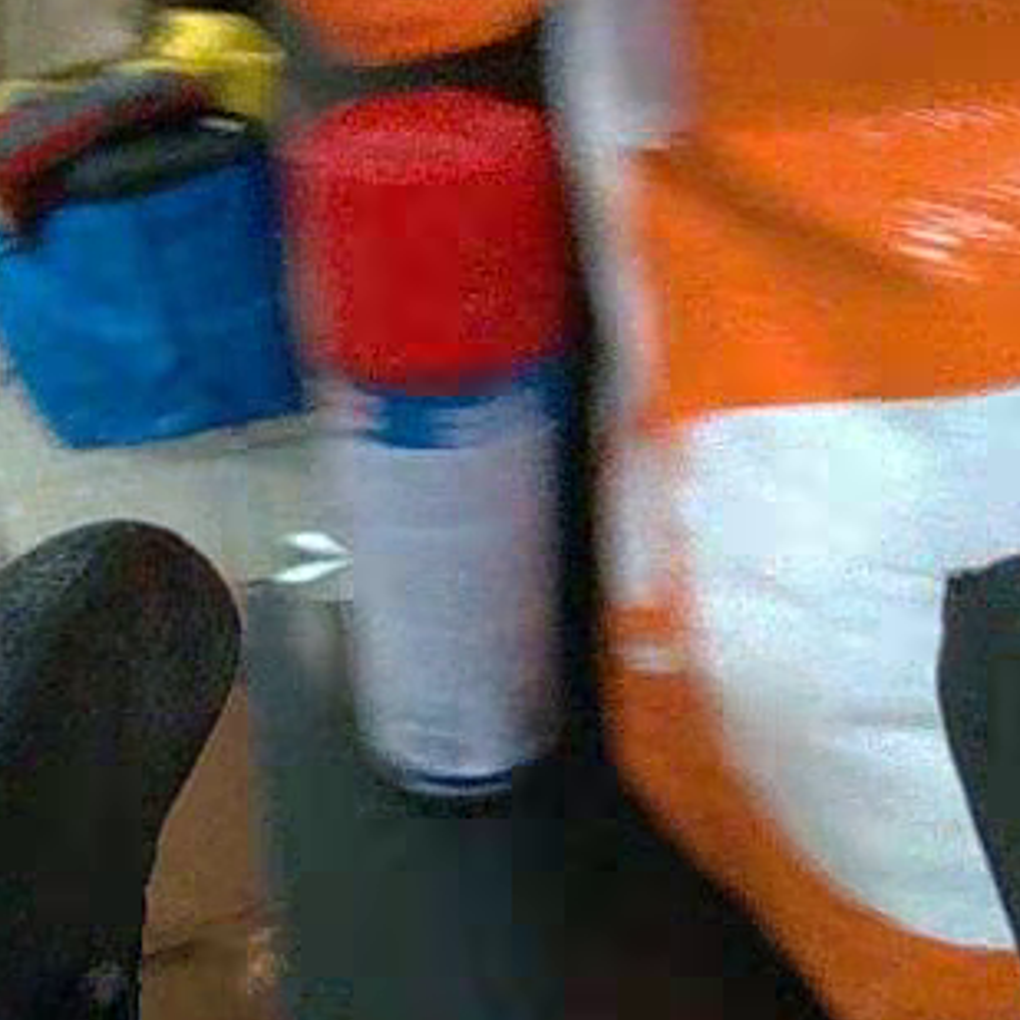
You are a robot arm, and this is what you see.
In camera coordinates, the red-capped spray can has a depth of 302 millimetres.
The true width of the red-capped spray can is 62 millimetres.
